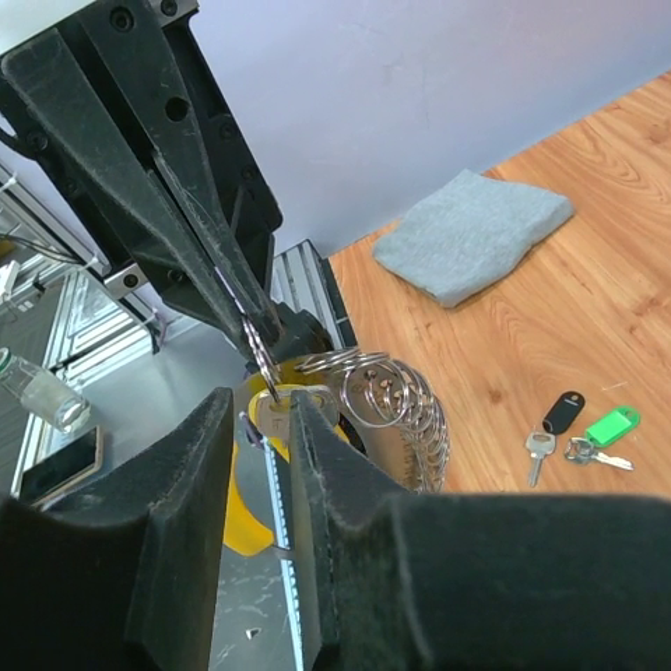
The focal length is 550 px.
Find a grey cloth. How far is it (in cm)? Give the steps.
Position in the image: (466, 236)
Edge pixels: (413, 283), (522, 184)
Size in pixels = sqrt((522 - 413)^2 + (283 - 184)^2) = 147 px
Actual size: about 18.9 cm
Distance = focal length * actual size / size in pixels = 550 * 18.9 / 147 = 70.7 cm
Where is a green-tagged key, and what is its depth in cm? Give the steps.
Position in the image: (621, 420)
Edge pixels: (591, 441), (635, 411)
Size in pixels = sqrt((635 - 591)^2 + (441 - 411)^2) = 53 px
Actual size: about 4.6 cm
Distance = focal length * actual size / size in pixels = 550 * 4.6 / 53 = 47.7 cm
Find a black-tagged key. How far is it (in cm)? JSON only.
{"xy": [559, 418], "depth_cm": 49.8}
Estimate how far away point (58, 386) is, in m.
0.858
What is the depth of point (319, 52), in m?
0.691
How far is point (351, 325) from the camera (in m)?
0.716
